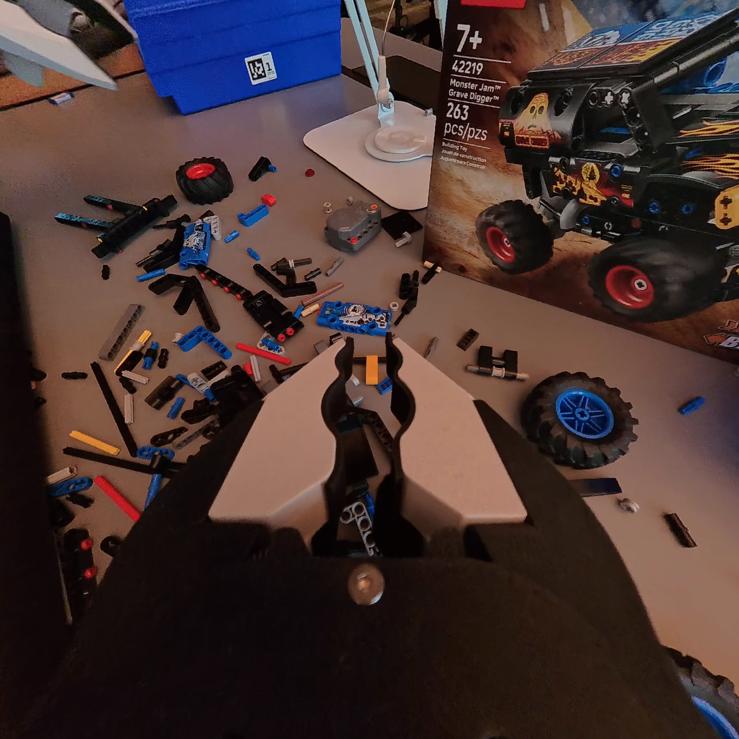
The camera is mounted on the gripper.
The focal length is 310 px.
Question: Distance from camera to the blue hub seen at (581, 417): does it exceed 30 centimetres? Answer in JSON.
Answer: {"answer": false}

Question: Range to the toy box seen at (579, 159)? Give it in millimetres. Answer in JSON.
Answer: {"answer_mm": 167}

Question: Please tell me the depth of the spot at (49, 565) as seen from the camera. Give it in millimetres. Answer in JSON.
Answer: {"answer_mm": 164}

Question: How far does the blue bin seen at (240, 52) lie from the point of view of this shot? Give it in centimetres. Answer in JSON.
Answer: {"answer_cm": 43.9}

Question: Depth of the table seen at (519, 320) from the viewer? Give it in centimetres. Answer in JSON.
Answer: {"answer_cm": 24.3}

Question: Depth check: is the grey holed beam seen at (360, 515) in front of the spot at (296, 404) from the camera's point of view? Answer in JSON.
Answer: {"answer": false}

